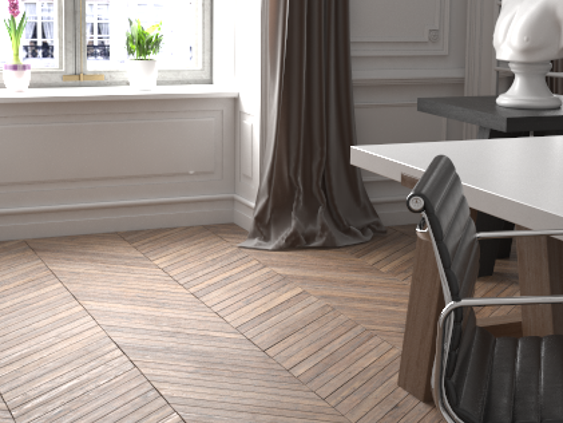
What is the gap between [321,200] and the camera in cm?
576

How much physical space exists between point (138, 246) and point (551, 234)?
3370mm

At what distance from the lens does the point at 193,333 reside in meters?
4.36

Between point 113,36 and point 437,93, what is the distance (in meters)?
3.61

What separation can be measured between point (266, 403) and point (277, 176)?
2231 mm

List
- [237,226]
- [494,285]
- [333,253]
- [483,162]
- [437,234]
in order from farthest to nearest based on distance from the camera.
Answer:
1. [237,226]
2. [333,253]
3. [494,285]
4. [483,162]
5. [437,234]

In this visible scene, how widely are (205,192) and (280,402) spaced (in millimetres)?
2603

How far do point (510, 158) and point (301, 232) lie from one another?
218 centimetres

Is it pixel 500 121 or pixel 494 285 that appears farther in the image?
pixel 494 285

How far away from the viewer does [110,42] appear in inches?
356

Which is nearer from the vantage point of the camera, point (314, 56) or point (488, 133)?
point (488, 133)

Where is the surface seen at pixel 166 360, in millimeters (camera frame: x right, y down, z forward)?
(-381, 499, 4073)

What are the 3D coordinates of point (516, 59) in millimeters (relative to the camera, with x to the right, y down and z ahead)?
(996, -643, 4921)

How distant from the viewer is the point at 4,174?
18.9ft

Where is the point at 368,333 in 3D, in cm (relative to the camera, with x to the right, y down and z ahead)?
(32, 45, 435)

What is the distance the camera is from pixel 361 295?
16.0 feet

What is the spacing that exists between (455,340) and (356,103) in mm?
3934

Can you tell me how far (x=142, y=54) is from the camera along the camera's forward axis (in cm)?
601

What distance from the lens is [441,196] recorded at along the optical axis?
225cm

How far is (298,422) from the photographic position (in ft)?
11.5

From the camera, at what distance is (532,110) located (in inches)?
193

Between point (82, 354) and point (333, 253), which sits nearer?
point (82, 354)

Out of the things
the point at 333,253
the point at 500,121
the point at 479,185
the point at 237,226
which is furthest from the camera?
the point at 237,226
